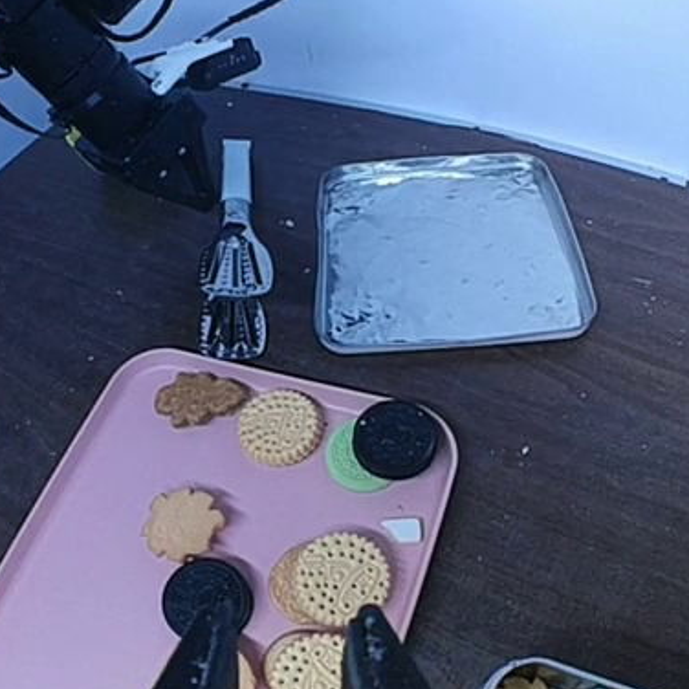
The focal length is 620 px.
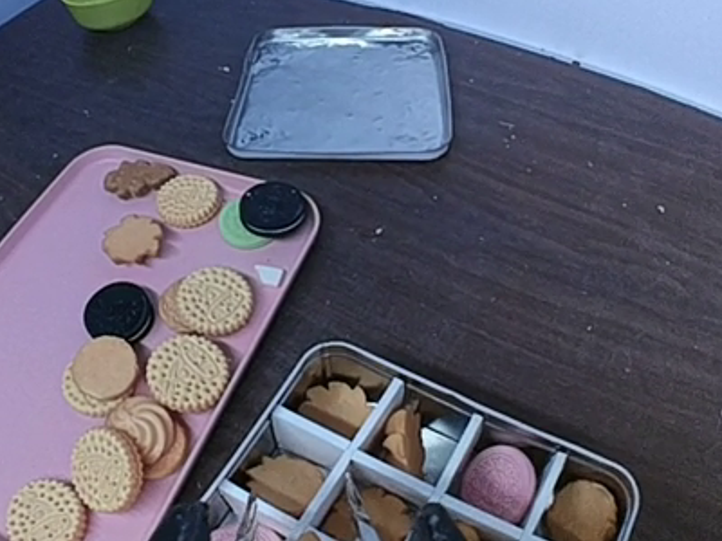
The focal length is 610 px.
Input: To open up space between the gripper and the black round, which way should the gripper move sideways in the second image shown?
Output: right
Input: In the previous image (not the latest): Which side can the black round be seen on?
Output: left
